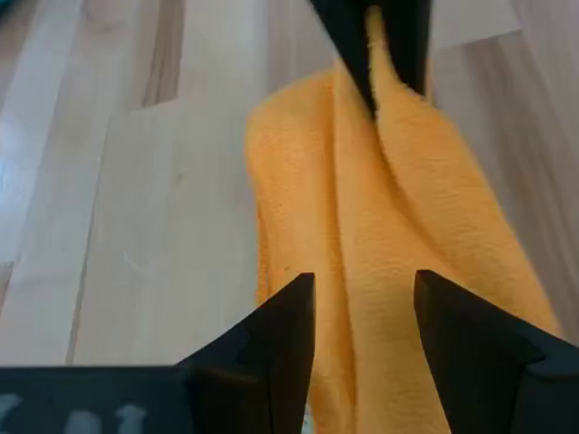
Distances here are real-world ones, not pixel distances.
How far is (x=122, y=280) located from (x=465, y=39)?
0.658ft

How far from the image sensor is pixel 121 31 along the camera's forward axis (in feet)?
0.910

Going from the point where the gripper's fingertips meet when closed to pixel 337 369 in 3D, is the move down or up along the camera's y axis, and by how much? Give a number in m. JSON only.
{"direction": "down", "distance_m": 0.030}

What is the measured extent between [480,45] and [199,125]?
0.484ft

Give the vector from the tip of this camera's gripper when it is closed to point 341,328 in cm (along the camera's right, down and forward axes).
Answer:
(-0.3, 1.7, 2.1)

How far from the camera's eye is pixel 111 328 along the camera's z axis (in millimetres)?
182

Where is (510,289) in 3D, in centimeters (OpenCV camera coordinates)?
(6.5, 2.1, 10.8)

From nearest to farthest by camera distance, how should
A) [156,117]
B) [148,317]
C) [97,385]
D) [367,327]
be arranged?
[97,385]
[367,327]
[148,317]
[156,117]

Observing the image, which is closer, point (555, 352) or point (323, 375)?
point (555, 352)

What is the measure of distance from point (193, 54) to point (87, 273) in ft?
0.455

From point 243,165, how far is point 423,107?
9.7 centimetres

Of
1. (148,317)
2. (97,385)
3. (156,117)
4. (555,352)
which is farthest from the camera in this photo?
(156,117)

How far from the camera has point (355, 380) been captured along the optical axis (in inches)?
4.95

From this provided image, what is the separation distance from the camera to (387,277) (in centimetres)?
12.2

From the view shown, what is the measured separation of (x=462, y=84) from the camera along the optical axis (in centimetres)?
17.2

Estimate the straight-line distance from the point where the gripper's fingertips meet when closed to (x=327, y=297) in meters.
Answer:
0.028

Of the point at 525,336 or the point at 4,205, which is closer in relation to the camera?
the point at 525,336

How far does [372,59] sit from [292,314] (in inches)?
3.55

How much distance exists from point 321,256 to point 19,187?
0.656ft

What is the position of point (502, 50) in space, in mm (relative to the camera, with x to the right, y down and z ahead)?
(99, -78, 173)

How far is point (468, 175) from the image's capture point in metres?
0.121

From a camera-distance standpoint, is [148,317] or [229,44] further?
[229,44]

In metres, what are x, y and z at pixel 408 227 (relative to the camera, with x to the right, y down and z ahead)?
(0.039, 0.003, 0.126)

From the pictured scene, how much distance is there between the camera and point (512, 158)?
151 mm

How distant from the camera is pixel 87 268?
201mm

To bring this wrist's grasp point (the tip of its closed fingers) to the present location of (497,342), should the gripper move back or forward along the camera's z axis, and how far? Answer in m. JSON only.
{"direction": "back", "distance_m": 0.047}

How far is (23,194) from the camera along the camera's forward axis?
0.784ft
